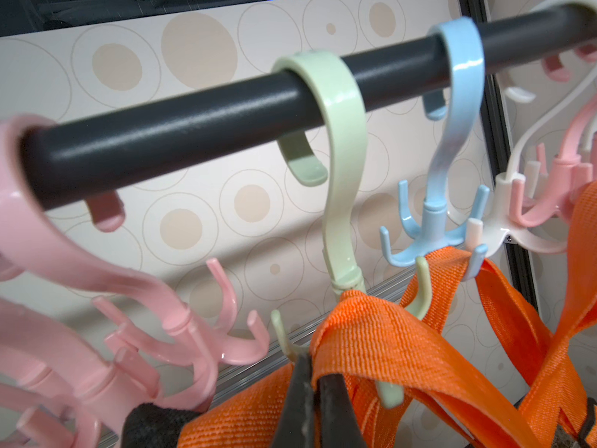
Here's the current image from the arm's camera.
- Figure out whether the pale green plastic hook @ column 343, row 186 or the point at column 387, row 194 is nearer the camera.
- The pale green plastic hook @ column 343, row 186
- Tell me how far into the scene the point at column 27, row 187 sits, measured from the camera. Roughly is fine. Spell it out.
- Sixty-three millimetres
- Using depth, how far is the pale green plastic hook @ column 343, row 186 from the point at column 326, row 117? Roughly is fine. Spell it out.
- Twenty millimetres
- Quick check: how far is the point at column 46, row 39 from the point at column 479, row 76? Roughly is fine. Spell it out.
- Four hundred ninety millimetres
